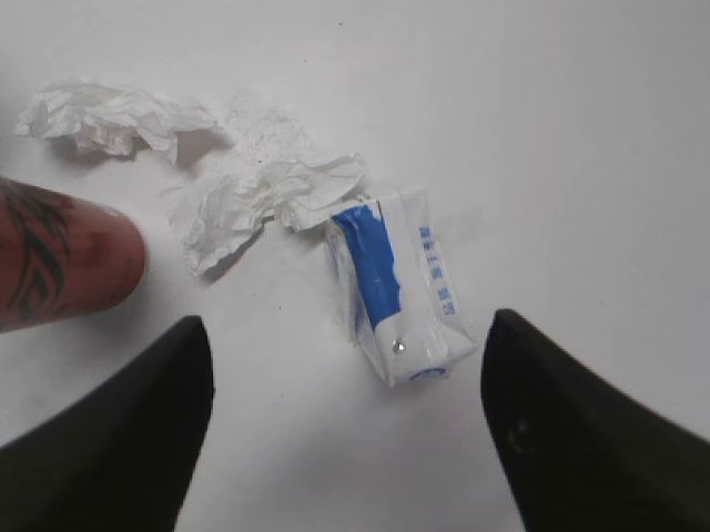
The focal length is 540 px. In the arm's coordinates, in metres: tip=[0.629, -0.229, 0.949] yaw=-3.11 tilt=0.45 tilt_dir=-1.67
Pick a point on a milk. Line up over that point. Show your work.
Milk: at (394, 288)
Spot straight below the gripper: (326, 300)
Gap right in the picture: about 0.020 m
Gap up in the picture: about 0.012 m
Picture right, in the arm's axes = (cos(yaw), sin(yaw)) = (cos(-3.11), sin(-3.11)) = (-1.000, -0.032)
Picture up, in the arm's axes = (-sin(yaw), cos(yaw)) = (0.032, -1.000)
Move = gap right * picture right + gap up * picture up = 0.020 * (-1.000, -0.032) + 0.012 * (0.032, -1.000) = (-0.020, -0.013) m
Target = tip + move = (0.629, -0.229) + (-0.020, -0.013) = (0.609, -0.242) m
Distance to move = sqrt((-0.020)^2 + (-0.013)^2) = 0.024 m
Already lined up (within 0.02 m)? 0.024 >= 0.02, so no
